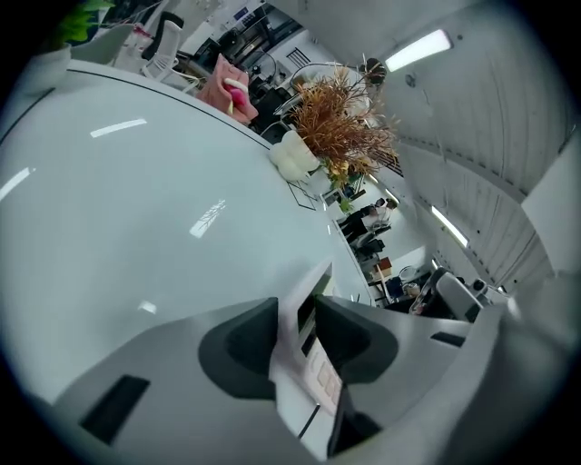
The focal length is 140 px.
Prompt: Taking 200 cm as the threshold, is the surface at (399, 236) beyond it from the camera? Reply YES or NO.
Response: YES

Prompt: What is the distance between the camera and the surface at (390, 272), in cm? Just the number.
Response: 347.9

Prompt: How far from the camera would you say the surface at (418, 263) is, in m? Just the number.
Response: 3.256

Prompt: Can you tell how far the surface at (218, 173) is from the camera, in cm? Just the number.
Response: 13.9

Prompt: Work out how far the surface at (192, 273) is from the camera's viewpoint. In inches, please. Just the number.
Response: 3.0

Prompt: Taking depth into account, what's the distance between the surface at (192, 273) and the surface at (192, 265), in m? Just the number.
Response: 0.006

